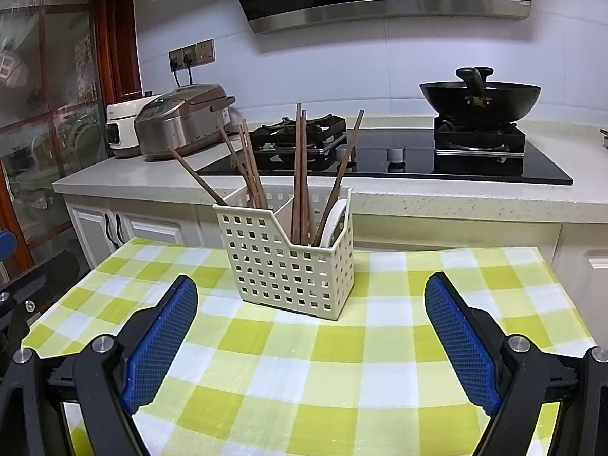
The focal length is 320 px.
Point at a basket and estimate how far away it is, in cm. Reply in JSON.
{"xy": [302, 278], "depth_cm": 35.8}
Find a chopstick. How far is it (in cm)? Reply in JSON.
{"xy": [336, 190], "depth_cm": 38.1}
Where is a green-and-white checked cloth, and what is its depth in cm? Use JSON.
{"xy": [279, 416], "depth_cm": 24.6}
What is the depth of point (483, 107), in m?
0.553
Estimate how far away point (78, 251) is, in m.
1.225
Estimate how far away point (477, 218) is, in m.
0.445
